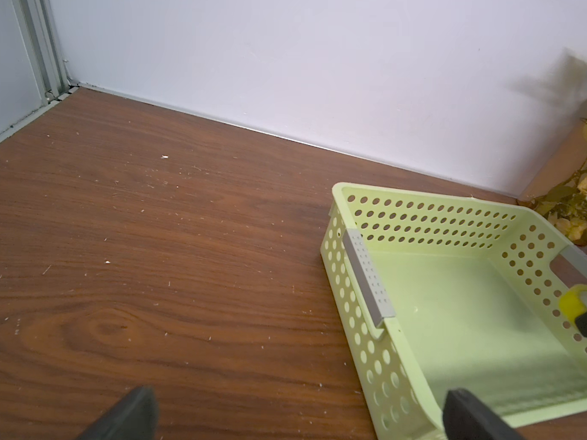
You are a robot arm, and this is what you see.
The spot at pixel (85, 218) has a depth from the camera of 29.3 cm.
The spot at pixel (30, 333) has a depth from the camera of 20.6 cm.
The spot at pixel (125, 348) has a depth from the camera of 21.3 cm.
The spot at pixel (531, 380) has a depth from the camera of 27.3 cm.
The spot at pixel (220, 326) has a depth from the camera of 24.2 cm.
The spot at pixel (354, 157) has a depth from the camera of 54.9 cm.
